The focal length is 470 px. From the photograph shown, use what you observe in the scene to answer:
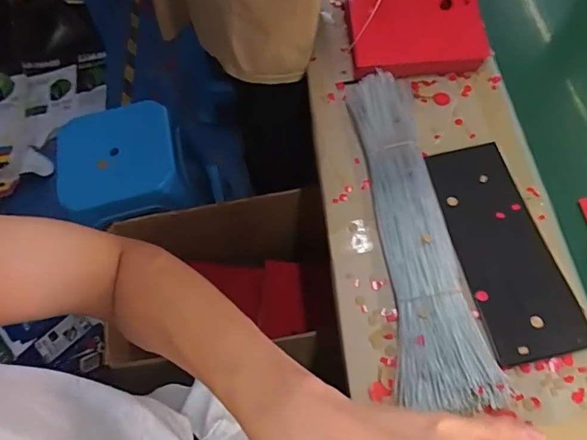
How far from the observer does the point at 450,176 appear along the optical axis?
70.8cm

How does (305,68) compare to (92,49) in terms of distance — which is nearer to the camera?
(305,68)

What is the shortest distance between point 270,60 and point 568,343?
629mm

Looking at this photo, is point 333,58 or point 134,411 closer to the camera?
point 134,411

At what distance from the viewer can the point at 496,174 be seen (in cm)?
70.3

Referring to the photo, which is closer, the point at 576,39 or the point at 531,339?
the point at 531,339

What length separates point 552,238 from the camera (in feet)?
2.199

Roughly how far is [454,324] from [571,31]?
83.6cm

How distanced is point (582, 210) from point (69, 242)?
0.687 meters

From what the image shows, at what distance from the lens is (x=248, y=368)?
25.6 cm

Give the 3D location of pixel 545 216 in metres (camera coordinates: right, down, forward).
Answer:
(0.381, -0.005, 0.684)

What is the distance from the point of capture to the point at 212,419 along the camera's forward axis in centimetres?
43.9

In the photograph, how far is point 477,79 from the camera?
2.606 ft

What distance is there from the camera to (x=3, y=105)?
2099mm

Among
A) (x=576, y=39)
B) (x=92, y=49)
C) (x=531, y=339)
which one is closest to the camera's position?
(x=531, y=339)

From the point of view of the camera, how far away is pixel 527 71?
45.42 inches

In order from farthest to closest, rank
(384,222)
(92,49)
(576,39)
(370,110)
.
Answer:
(92,49), (576,39), (370,110), (384,222)

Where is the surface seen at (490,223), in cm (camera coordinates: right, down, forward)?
(29.2, 0.6, 67.4)

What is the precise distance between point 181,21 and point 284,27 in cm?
25.1

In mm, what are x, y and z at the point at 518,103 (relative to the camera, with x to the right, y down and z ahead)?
(594, -307, 1197)

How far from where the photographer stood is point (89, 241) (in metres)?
0.353

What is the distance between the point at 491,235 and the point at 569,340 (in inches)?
6.74

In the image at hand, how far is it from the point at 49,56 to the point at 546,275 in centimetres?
229.8
